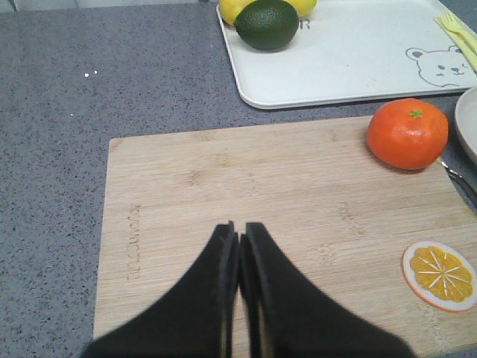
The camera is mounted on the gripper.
The side of the gripper that the orange at (408, 130) is on is the right.
The approach depth from the fingertips to the plate at (466, 108) is about 33.8 cm.
The wooden cutting board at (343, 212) sits 23.4 cm from the gripper's fingertips.
